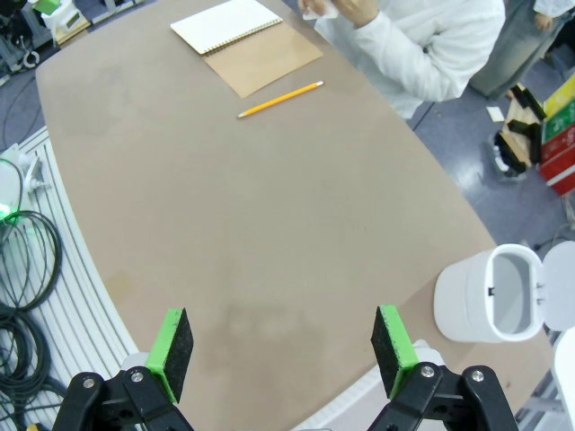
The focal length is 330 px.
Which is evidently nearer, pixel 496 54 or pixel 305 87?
pixel 305 87

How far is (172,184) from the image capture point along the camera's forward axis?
49.5cm

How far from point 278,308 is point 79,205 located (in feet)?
1.206

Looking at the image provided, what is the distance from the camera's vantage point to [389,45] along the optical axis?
54.3 cm

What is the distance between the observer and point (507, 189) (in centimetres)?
167.8

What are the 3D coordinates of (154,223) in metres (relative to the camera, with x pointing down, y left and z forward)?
(0.000, 0.204, 0.474)

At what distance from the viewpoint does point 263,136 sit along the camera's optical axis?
1.761 ft

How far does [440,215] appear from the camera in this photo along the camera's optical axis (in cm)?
52.8

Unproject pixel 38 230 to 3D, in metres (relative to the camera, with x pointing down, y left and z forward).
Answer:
(0.015, 0.550, 0.573)

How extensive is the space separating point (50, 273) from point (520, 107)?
2804 mm

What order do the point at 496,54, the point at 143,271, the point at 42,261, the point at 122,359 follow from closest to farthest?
the point at 143,271
the point at 122,359
the point at 42,261
the point at 496,54

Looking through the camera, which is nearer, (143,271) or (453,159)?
(143,271)

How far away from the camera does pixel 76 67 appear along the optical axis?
0.553m

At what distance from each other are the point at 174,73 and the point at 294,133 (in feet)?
0.883

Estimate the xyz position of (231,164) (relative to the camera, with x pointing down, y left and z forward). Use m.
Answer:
(-0.094, 0.090, 0.515)

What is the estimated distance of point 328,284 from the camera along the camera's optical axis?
18.66 inches

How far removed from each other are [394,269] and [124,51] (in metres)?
0.687

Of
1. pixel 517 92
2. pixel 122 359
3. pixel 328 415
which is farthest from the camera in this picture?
pixel 517 92

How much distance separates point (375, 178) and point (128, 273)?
1.389 ft

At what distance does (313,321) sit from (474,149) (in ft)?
5.898

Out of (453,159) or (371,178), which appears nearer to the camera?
(371,178)

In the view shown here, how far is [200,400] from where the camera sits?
1.328ft

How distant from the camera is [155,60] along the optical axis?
57.1 cm
